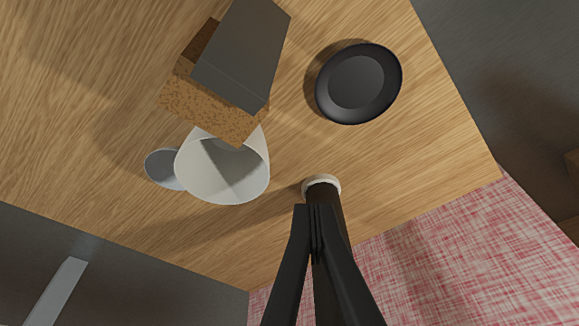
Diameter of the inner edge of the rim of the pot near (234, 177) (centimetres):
14.2 centimetres
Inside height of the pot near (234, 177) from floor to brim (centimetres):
12.0 centimetres
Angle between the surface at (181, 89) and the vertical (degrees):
90°
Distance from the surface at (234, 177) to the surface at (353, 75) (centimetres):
27.6 centimetres
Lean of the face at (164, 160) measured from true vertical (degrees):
89°
